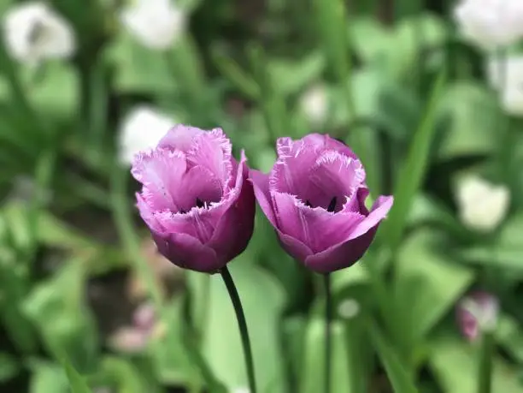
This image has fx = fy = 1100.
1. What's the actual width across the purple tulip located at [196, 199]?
4.8 cm
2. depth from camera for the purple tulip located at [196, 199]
48.6 cm
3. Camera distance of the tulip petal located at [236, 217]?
46.7 cm
